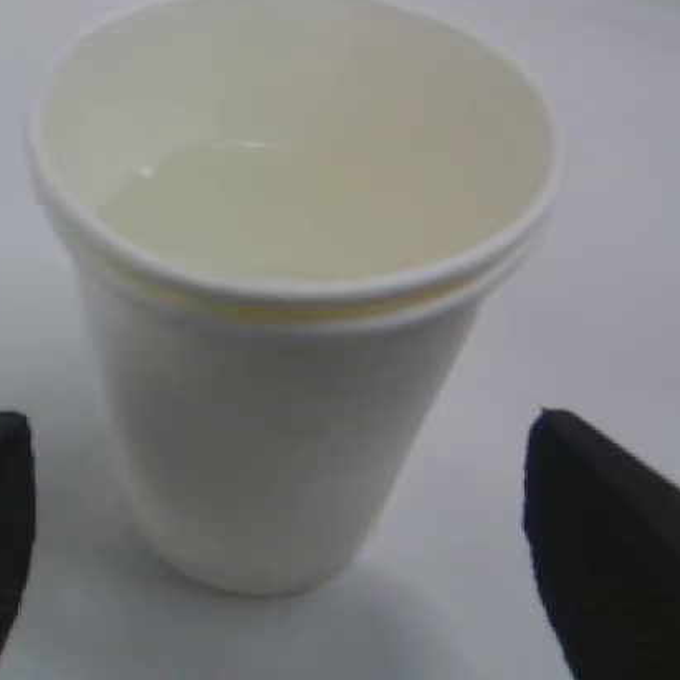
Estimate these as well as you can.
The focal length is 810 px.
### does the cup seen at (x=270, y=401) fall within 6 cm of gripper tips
Yes.

